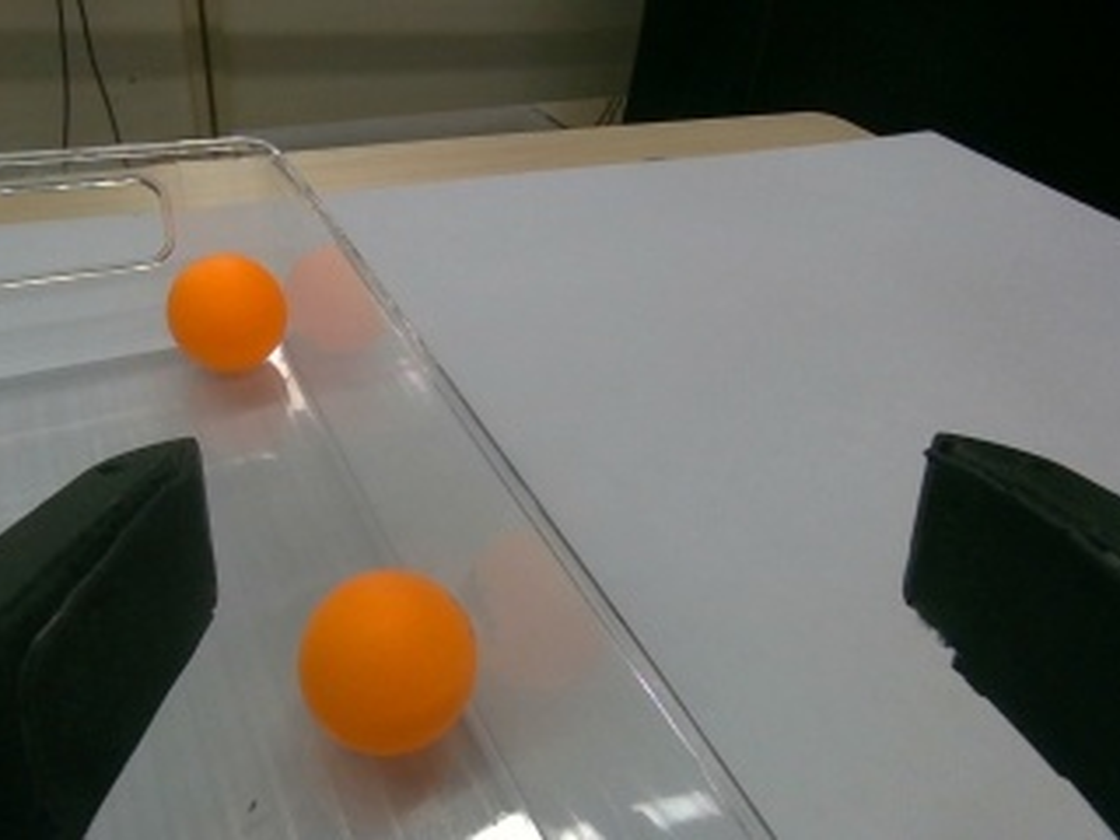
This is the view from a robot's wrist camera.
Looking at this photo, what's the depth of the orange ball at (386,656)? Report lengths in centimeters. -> Approximately 15.9 cm.
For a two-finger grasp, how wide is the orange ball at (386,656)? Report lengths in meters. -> I'd say 0.038 m.
